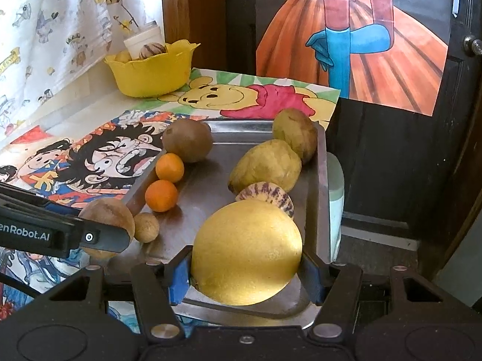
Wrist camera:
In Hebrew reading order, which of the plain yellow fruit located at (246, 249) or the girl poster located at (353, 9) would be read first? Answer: the girl poster
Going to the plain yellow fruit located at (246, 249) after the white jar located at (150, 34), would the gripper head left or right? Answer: right
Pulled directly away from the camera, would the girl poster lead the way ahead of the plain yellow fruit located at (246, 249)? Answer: yes
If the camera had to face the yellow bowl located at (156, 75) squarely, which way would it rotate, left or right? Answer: left
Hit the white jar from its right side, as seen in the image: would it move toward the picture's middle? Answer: no
